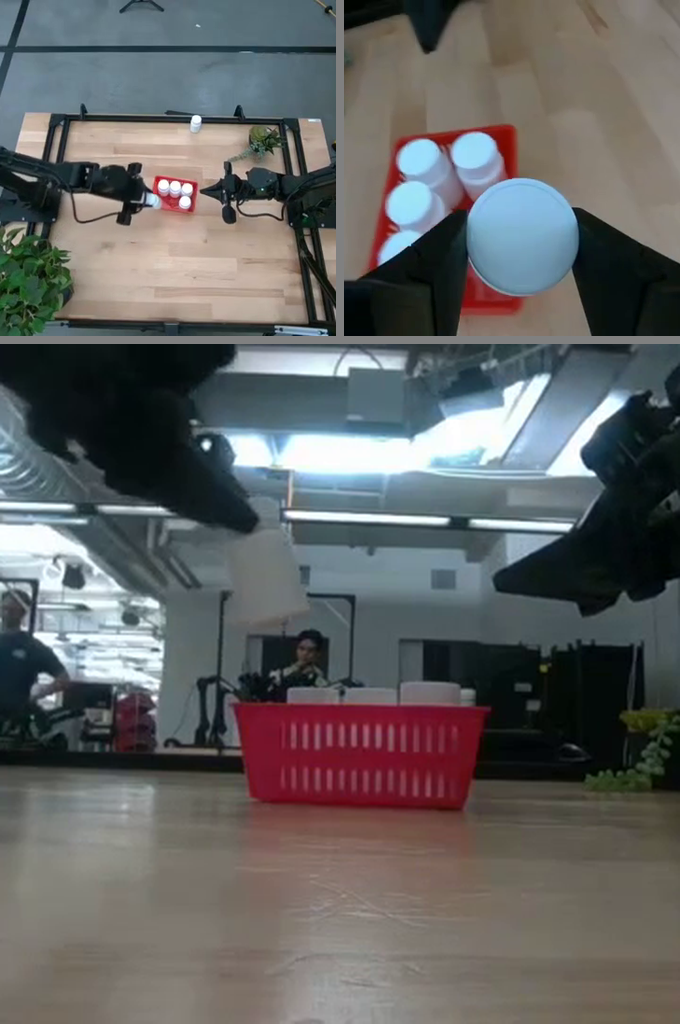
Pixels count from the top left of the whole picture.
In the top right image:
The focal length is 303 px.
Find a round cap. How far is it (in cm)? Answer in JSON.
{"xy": [522, 235], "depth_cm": 9.0}
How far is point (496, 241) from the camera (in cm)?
9.0
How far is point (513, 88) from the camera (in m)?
0.368
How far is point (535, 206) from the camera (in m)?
0.093
